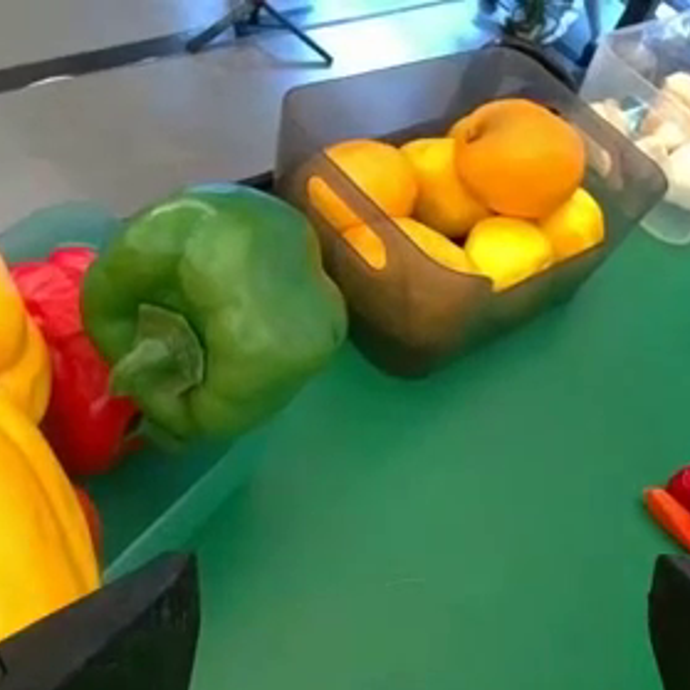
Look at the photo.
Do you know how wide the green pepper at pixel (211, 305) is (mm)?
74 mm
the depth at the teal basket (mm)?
323 mm
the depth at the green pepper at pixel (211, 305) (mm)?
229 mm
